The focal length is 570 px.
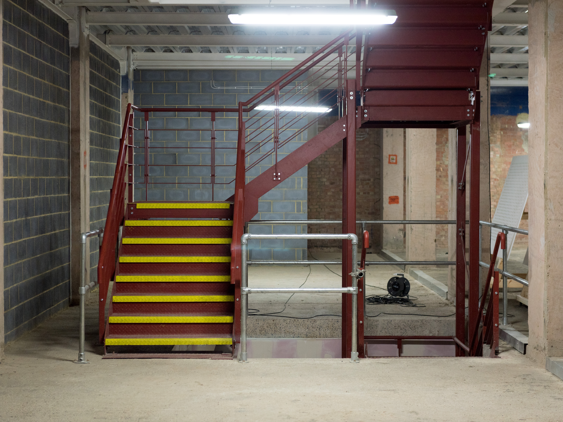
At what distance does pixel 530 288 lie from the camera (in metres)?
4.75

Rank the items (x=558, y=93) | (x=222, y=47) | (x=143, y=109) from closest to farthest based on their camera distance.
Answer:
(x=558, y=93), (x=143, y=109), (x=222, y=47)

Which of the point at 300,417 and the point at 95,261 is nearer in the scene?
the point at 300,417

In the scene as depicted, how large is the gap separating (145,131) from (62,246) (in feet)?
5.73

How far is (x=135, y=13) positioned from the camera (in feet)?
25.0

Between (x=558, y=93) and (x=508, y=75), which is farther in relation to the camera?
(x=508, y=75)

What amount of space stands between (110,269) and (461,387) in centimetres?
320

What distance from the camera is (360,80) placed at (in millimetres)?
5512

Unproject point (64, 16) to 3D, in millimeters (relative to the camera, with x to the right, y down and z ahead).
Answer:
(-2653, -2374, 7048)

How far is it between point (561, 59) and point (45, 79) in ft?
17.3

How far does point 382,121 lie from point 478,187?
3.81ft

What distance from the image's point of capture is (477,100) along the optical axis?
5.54 m

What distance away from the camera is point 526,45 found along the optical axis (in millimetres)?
9026

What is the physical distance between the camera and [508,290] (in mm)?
7692

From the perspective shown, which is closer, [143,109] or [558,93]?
[558,93]

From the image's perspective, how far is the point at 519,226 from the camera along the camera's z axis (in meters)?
7.99

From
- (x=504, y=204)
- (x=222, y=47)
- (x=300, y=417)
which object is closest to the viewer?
(x=300, y=417)

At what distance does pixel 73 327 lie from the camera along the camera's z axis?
6022 mm

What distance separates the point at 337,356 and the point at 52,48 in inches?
194

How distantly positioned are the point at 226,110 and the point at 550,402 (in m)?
4.73

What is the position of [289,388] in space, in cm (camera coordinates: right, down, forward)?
(6, 122, 393)

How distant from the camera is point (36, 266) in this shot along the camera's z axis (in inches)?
245

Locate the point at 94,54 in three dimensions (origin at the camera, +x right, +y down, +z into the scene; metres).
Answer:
(-2.71, -2.27, 8.34)
